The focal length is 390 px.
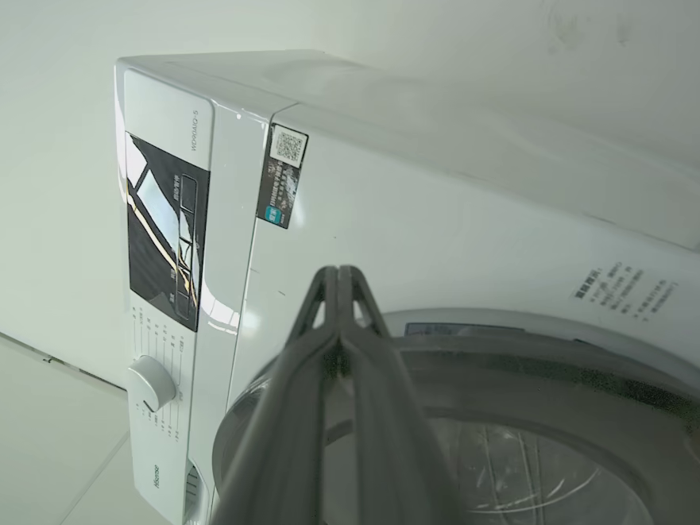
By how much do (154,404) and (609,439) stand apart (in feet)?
1.32

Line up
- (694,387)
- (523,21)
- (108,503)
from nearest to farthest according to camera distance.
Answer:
(694,387) < (523,21) < (108,503)

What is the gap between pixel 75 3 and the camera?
32.79 inches

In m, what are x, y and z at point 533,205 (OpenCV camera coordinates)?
(0.105, -0.033, 0.229)

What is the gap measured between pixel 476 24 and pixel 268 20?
0.40m

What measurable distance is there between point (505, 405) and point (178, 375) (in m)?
0.32

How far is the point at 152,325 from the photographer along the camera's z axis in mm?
385

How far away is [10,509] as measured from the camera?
1.16m

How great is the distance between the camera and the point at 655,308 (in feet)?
0.79

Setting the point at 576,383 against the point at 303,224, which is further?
the point at 303,224

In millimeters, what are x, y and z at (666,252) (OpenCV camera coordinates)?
(179, -5, 225)

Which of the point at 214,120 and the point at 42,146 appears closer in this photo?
the point at 214,120

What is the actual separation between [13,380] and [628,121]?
221.6 cm

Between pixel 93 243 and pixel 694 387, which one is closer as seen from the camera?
pixel 694 387

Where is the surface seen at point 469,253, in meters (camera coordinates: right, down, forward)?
(0.074, -0.006, 0.249)

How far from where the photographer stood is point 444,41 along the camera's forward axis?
2.329ft

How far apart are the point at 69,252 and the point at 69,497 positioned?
0.81 meters

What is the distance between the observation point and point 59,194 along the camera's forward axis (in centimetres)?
113.8

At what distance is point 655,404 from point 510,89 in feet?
2.14

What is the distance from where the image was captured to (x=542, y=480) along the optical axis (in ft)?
1.31

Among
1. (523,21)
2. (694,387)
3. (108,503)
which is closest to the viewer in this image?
(694,387)

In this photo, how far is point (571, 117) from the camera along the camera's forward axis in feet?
2.39

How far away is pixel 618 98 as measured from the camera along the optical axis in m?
0.69
